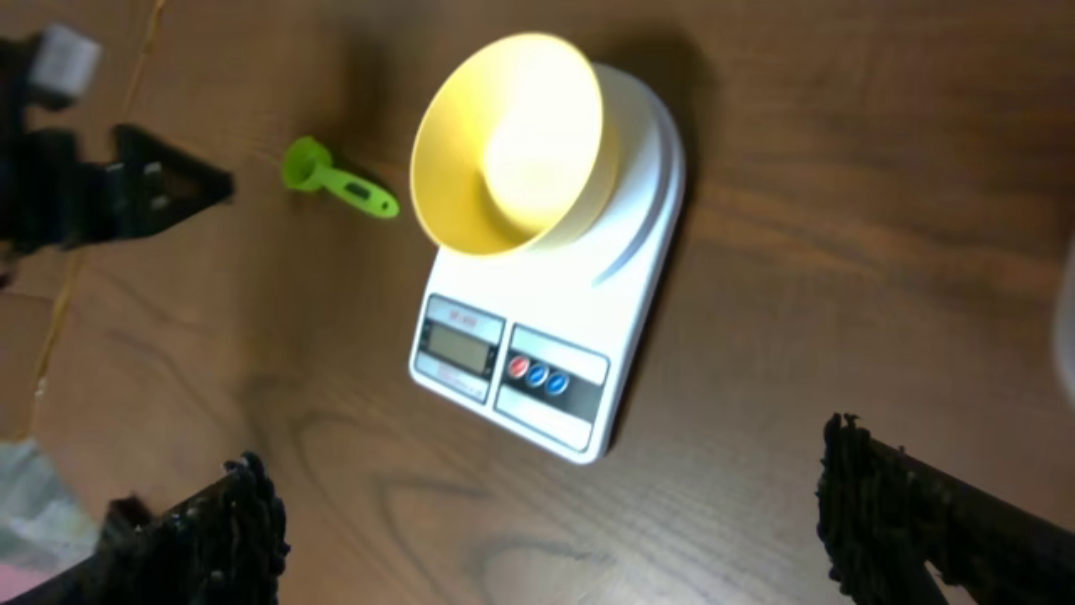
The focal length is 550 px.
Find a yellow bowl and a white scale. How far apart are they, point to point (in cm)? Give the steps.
Yellow bowl: at (516, 157), depth ~ 32.3 cm
White scale: at (531, 318), depth ~ 32.2 cm
Gap across the image ~ 9.6 cm
Depth gap = 32.3 - 32.2 = 0.1 cm
Distance = sqrt(gap across the image**2 + depth gap**2) = sqrt(9.6**2 + 0.1**2) = 9.6 cm
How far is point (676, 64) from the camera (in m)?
0.325
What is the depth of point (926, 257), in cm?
24.2
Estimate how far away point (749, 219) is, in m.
0.287
